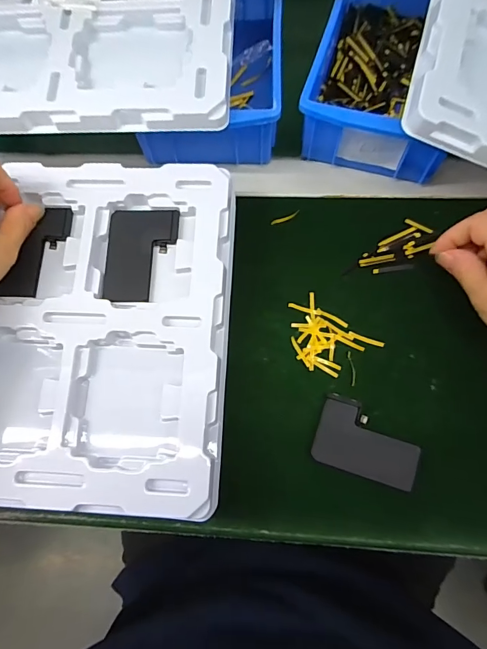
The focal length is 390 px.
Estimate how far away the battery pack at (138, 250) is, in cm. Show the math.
Opposite edges: (140, 210), (140, 302)
True size ≈ 7.5 cm
Size in the image = 302 − 210 = 92 px
Depth = focal length × true size / size in the image = 390 × 7.5 / 92 = 31.8 cm
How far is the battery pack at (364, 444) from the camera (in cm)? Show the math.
Opposite edges: (317, 426), (419, 460)
True size ≈ 8.5 cm
Size in the image = √((419 − 317)² + (460 − 426)²) = 108 px
Depth = focal length × true size / size in the image = 390 × 8.5 / 108 = 30.7 cm
